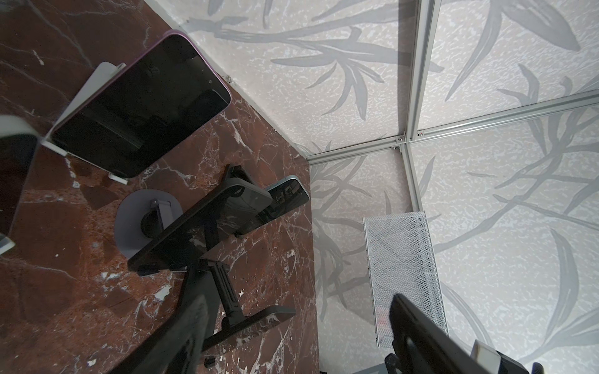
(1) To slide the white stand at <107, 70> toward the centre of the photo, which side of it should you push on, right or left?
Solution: left
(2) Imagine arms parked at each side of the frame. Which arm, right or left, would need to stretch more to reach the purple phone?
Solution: right
